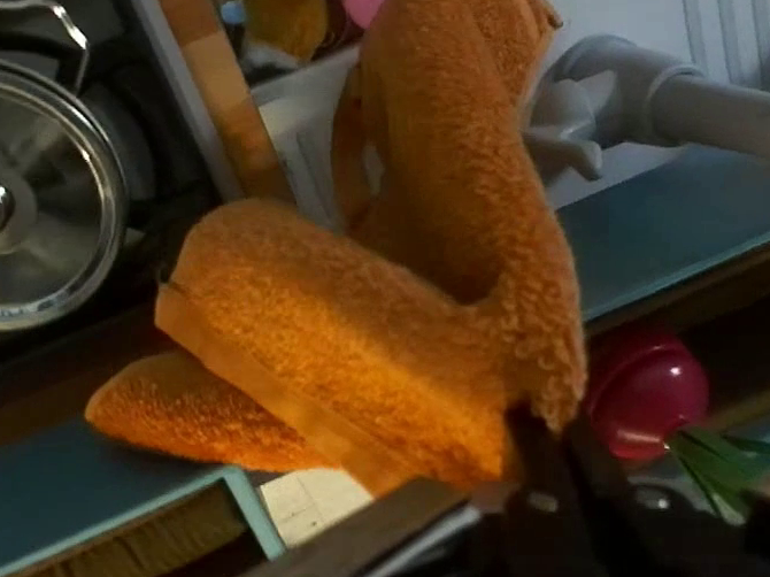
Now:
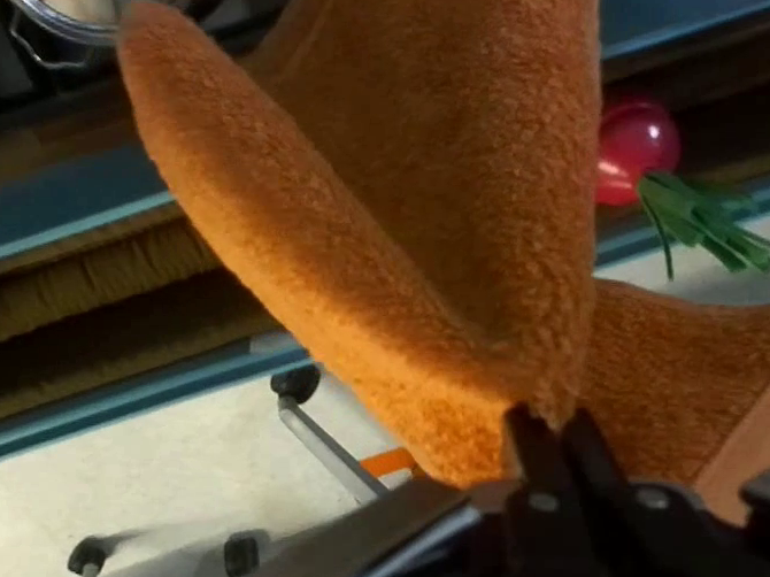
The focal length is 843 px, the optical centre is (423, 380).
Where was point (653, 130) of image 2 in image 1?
[674, 371]
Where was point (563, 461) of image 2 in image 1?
on the gripper
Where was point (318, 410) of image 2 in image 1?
out of view
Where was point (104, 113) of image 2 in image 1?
[15, 394]
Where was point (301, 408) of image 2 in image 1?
out of view
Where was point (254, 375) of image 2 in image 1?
out of view
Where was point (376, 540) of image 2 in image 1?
on the gripper
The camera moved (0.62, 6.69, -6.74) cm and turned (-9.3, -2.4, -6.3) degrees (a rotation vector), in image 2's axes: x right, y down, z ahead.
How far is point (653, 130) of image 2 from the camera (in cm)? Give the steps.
In image 1: (674, 371)
Lens distortion: small
Without the rotation = (674, 371) rotated by (9.3, 2.4, 6.3) degrees = (723, 262)
Shift in y = 262 - 130 = 132 px
Pixels from centre = 262 - 380 = -118 px
Depth = (focal length * move down - pixels from centre * move ahead) / shift = (843 * 6.69 - (-118) * (-6.74)) / 132 = (5639.67 - 795.32) / 132 = 4844.35 / 132 = 36.7 cm
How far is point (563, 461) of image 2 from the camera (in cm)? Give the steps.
In image 1: it moves with the camera, so can't triangulate
Estimated depth: about 13.9 cm
